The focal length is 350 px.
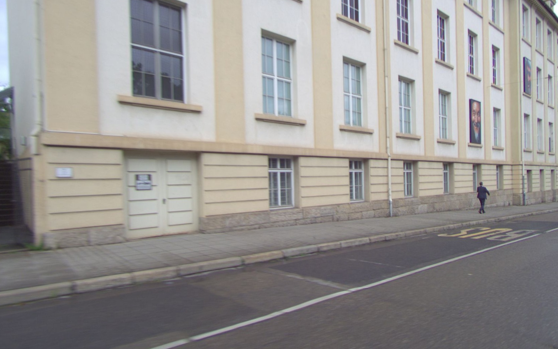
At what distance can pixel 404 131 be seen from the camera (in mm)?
19274

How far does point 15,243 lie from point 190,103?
18.9 ft

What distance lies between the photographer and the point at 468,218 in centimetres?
1613

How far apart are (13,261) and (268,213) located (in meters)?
7.27

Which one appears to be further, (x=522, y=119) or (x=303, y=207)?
(x=522, y=119)

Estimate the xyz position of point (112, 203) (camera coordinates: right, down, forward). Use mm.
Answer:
(-4364, 725, 9392)

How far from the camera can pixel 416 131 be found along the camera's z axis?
19684 millimetres

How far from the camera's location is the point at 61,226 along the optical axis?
8668 millimetres

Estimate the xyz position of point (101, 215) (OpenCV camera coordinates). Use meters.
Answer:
(-4.58, 1.03, 9.24)

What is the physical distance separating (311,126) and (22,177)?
955 cm

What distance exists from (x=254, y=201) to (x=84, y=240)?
5243 mm

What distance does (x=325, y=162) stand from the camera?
1460cm

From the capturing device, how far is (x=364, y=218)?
15834 millimetres

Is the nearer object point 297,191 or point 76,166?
point 76,166

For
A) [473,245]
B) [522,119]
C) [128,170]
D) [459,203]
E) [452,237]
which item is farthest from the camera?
[522,119]

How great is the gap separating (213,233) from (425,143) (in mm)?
14199

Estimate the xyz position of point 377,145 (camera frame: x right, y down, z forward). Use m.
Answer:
(4.82, -1.38, 17.14)

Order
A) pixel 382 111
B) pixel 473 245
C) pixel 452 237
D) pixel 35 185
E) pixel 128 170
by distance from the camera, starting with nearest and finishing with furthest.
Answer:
1. pixel 35 185
2. pixel 473 245
3. pixel 128 170
4. pixel 452 237
5. pixel 382 111

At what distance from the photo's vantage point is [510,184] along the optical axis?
28440 millimetres

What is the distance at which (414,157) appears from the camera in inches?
744

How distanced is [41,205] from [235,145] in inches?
217

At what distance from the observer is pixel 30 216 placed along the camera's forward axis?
28.6 feet

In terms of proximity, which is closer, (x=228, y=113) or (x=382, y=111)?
(x=228, y=113)
